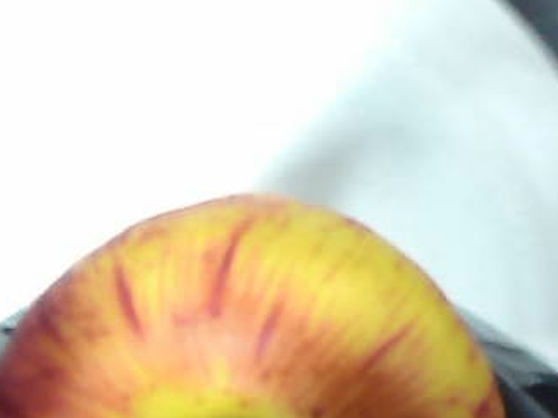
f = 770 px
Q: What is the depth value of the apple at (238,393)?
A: 8.3 cm
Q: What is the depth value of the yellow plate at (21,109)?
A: 18.5 cm
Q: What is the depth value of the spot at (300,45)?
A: 17.0 cm
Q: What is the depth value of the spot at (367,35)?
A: 16.3 cm
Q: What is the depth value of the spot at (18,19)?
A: 17.6 cm
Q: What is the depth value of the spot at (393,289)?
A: 8.9 cm
